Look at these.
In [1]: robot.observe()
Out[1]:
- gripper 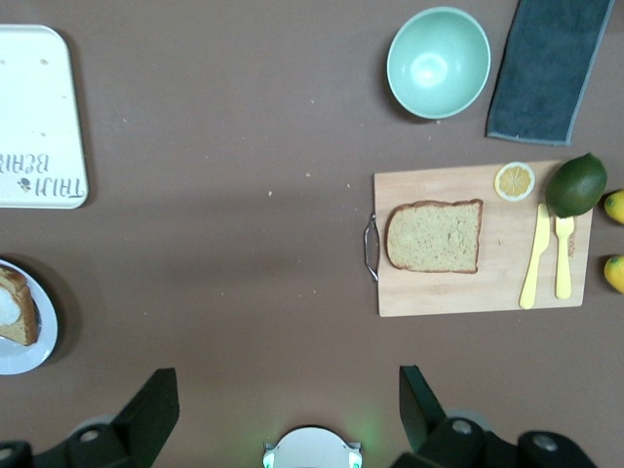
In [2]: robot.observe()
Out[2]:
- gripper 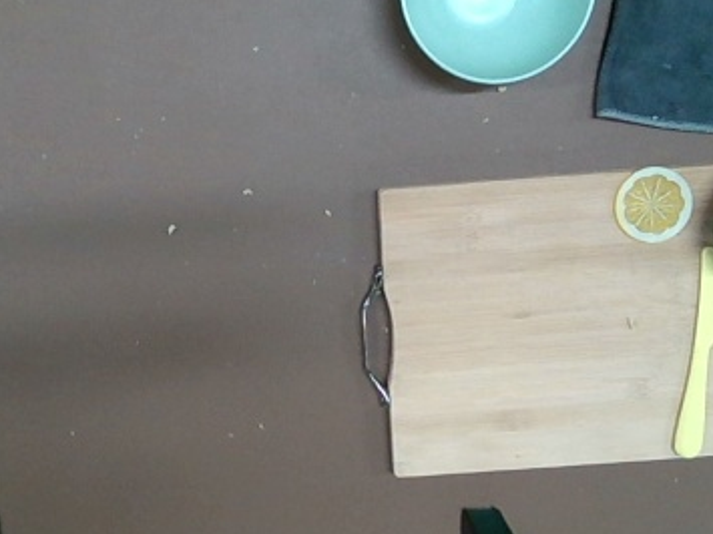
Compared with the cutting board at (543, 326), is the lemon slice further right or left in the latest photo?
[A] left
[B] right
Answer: [B]
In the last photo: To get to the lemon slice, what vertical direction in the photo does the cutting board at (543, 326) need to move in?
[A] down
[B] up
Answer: [B]
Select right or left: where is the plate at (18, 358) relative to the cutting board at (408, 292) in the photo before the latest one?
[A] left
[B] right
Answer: [A]
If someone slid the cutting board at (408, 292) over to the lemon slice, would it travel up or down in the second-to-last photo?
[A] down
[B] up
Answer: [B]
